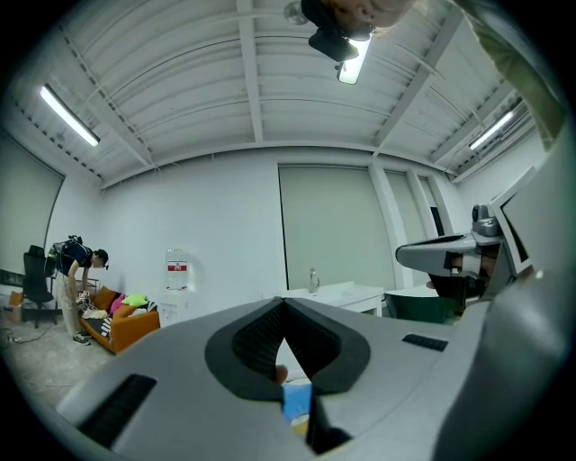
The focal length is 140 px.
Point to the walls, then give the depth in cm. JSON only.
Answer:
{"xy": [217, 217], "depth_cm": 150.0}

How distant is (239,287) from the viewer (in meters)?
1.328

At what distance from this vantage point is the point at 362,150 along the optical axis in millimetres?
1922

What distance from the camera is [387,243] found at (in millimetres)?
1684

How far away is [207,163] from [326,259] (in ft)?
6.835

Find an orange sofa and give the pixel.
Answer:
[127,329]

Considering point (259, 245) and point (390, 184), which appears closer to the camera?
point (259, 245)

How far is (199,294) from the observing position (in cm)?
126.3

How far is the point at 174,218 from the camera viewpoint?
1451 mm

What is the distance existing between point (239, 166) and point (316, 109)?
1232mm

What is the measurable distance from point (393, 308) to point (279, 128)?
8.293 ft

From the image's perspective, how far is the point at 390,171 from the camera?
2018mm

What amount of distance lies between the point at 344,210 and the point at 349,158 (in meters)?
0.859

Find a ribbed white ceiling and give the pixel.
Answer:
(208, 81)

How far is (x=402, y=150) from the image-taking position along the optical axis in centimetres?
178.1

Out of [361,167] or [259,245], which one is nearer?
[259,245]

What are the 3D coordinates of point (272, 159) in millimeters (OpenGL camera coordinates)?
(-188, 995, -1770)

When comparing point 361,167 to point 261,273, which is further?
point 361,167

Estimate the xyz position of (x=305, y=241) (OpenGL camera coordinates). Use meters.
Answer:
(0.236, -0.129, -1.608)

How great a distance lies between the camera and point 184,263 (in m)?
1.196
